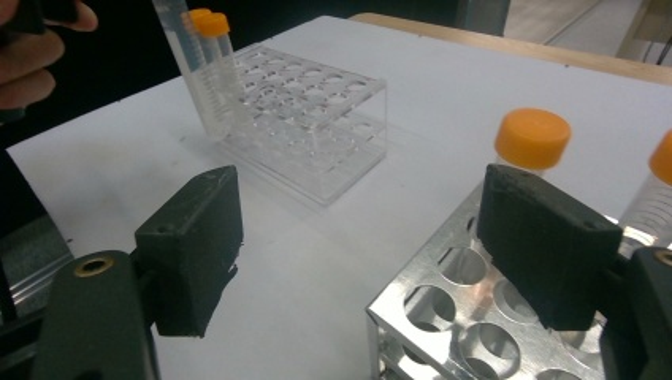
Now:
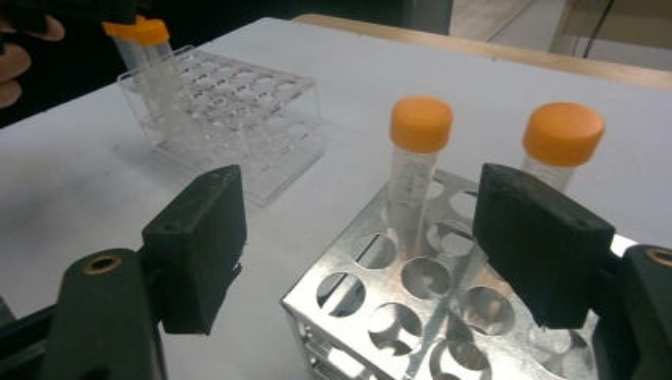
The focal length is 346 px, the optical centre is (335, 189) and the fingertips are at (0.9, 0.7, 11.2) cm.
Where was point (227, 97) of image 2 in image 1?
[297, 95]
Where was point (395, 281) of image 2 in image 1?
[486, 298]
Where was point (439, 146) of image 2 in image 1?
[552, 163]
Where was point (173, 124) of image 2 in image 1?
[240, 119]
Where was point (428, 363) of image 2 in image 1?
out of view
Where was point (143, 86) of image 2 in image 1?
[207, 79]
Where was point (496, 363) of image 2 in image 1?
out of view
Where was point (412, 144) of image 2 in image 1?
[522, 159]
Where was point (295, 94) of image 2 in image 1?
[366, 95]
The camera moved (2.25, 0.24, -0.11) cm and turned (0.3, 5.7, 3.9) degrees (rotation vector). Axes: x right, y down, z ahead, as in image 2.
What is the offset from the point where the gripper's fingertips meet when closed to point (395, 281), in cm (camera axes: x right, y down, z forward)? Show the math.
In image 1: (486, 298)
Lens distortion: small
Corrected for the turn = (486, 298) rotated by (-0.3, -5.7, -3.9) degrees = (454, 287)
Disparity in x = 454 - 395 = 59 px
Pixels from centre = 454 - 335 = 119 px
Depth = (focal length · move right - pixels from centre · move ahead) / disparity = (346 · 2.25 - 119 · (-0.11)) / 59 = (778.5 - (-13.09)) / 59 = 791.59 / 59 = 13.4 cm
Right of the camera = (x - centre x) · depth / focal length = (395 - 335) · 13.4 / 346 = 2.3 cm
Down from the camera = (y - centre y) · depth / focal length = (281 - 189) · 13.4 / 346 = 3.6 cm
Offset = (right, down, depth) - fingertips = (2.3, 3.6, 13.4) - (0.9, 0.7, 11.2) = (1.4, 2.9, 2.2) cm
Between the fingers? no
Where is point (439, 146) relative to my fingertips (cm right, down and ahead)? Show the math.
In image 1: (552, 163)
Lens distortion: small
Corrected for the turn = (552, 163) rotated by (-0.3, -5.7, -3.9) degrees = (505, 153)
Disparity in x = 505 - 439 = 66 px
Pixels from centre = 505 - 335 = 170 px
Depth = (focal length · move right - pixels from centre · move ahead) / disparity = (346 · 2.25 - 170 · (-0.11)) / 66 = (778.5 - (-18.7)) / 66 = 797.2 / 66 = 12.1 cm
Right of the camera = (x - centre x) · depth / focal length = (439 - 335) · 12.1 / 346 = 3.6 cm
Down from the camera = (y - centre y) · depth / focal length = (146 - 189) · 12.1 / 346 = -1.5 cm
Offset = (right, down, depth) - fingertips = (3.6, -1.5, 12.1) - (0.9, 0.7, 11.2) = (2.7, -2.2, 0.9) cm
Between the fingers? no
